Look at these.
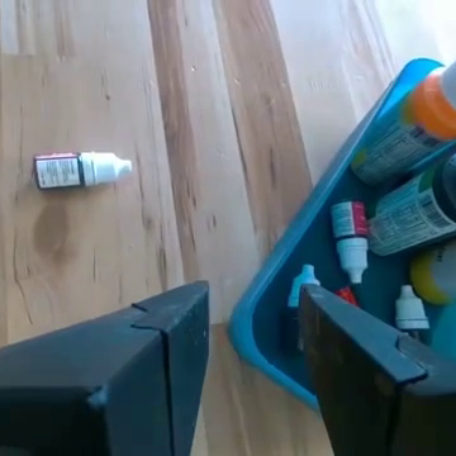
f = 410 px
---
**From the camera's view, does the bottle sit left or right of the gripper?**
right

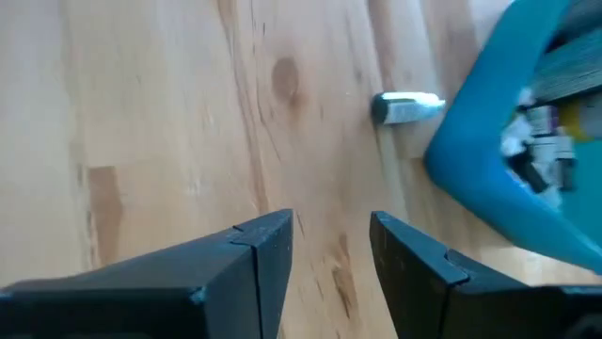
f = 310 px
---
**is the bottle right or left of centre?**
right

